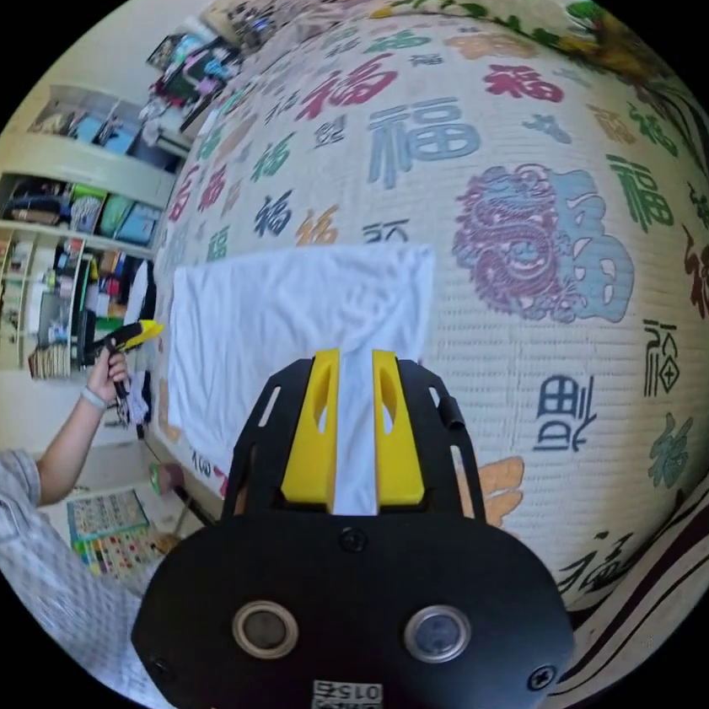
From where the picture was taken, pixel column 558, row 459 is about 16 centimeters away.
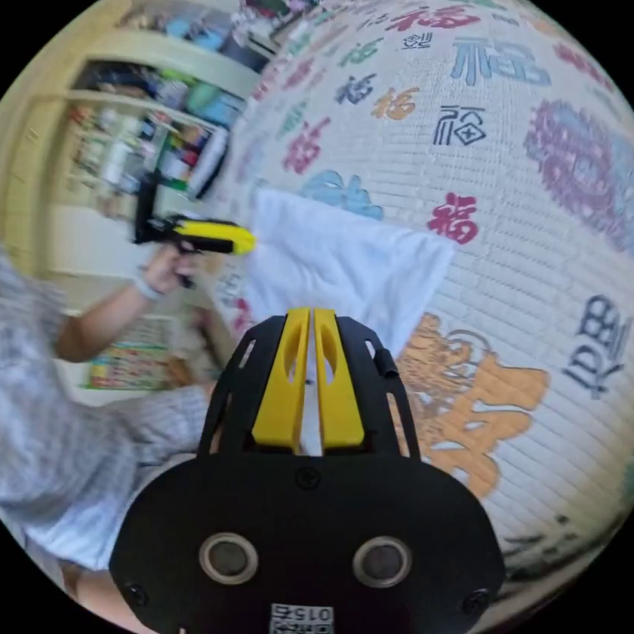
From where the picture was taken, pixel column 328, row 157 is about 27 centimeters away.
